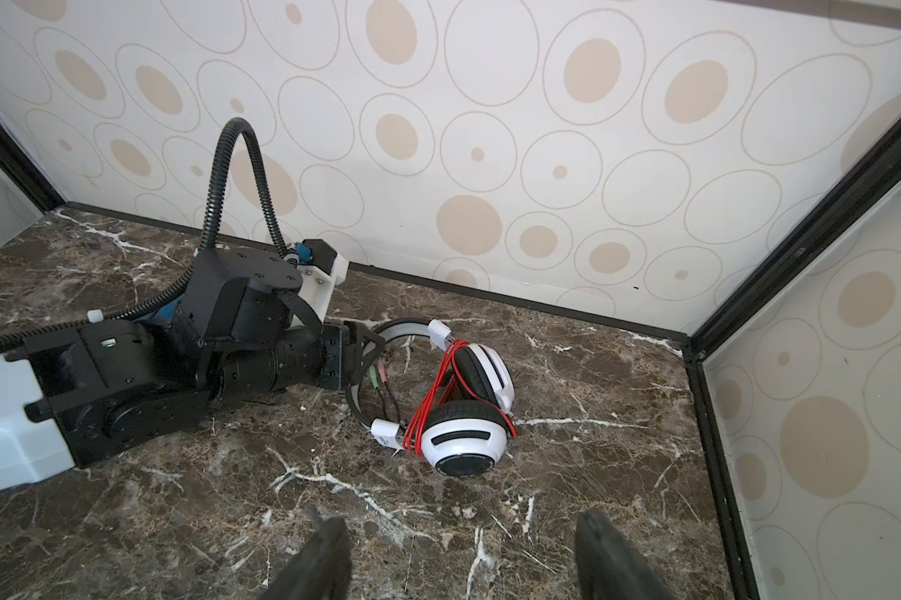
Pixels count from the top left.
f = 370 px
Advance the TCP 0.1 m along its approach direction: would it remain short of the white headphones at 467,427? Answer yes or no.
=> yes
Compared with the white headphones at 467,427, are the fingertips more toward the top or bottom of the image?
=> bottom
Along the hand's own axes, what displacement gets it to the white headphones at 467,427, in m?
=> 0.006 m right, 0.171 m down, 0.227 m forward
